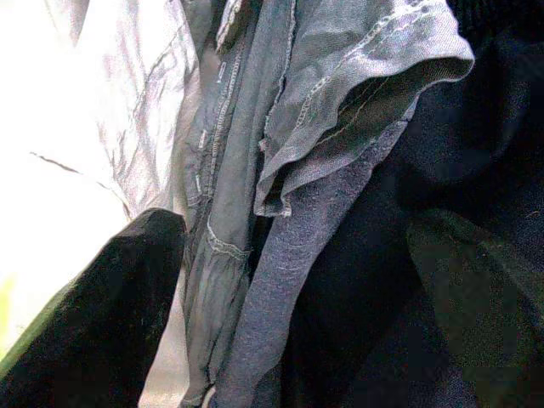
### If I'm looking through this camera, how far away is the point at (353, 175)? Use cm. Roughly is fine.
13 centimeters.

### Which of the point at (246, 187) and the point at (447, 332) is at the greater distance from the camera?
The point at (246, 187).

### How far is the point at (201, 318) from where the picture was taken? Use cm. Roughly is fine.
27 centimeters.

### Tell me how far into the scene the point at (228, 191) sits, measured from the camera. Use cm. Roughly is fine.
24 centimeters.

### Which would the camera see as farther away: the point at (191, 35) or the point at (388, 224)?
The point at (191, 35).

